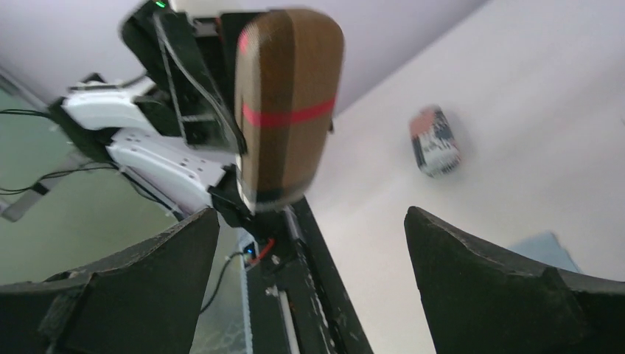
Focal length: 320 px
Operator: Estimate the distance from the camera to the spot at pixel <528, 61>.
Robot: It's 52.1 centimeters away.
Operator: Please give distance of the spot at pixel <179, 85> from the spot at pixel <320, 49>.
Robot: My estimate is 12.7 centimeters.
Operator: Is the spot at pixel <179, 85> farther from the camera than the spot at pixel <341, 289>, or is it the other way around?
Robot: The spot at pixel <341, 289> is further away.
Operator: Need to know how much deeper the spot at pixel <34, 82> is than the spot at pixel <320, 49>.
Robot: Roughly 48.3 centimeters.
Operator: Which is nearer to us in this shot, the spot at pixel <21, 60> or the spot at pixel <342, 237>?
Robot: I'd say the spot at pixel <342, 237>.
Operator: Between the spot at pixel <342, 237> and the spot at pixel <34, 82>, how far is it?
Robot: Best guess: 70.5 centimeters.
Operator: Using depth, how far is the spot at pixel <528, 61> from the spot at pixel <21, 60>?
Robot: Roughly 94.7 centimeters in a straight line.
